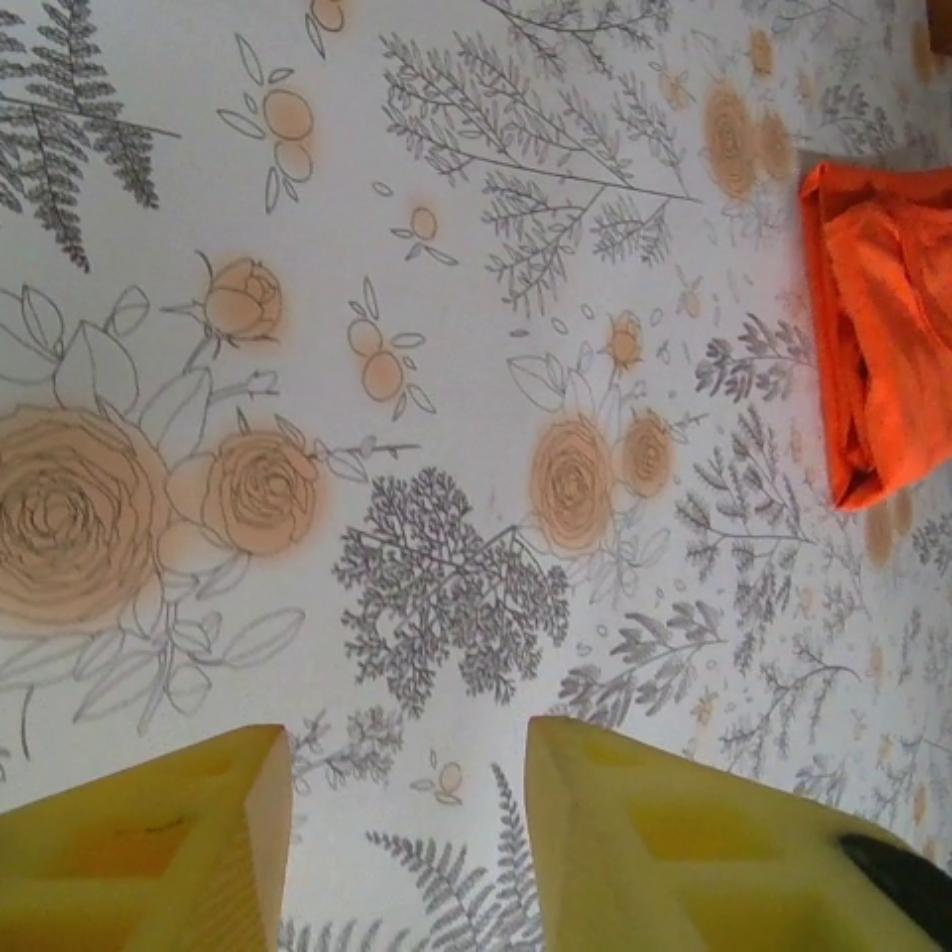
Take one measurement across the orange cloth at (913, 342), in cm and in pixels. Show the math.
Physical span ≈ 15.2 cm
Edge pixels: (912, 174), (915, 481)
Span in pixels = √((915 - 912)² + (481 - 174)²) = 307 px
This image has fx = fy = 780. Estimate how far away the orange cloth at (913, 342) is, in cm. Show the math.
Distance from the camera = focal length × physical span / span in pixels = 780 × 15.2 / 307 = 38.6 cm
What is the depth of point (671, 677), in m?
0.263
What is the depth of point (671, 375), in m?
0.270
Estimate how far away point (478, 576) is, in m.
0.203
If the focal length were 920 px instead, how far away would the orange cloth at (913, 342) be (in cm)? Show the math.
Distance from the camera = focal length × physical span / span in pixels = 920 × 15.2 / 307 = 45.6 cm
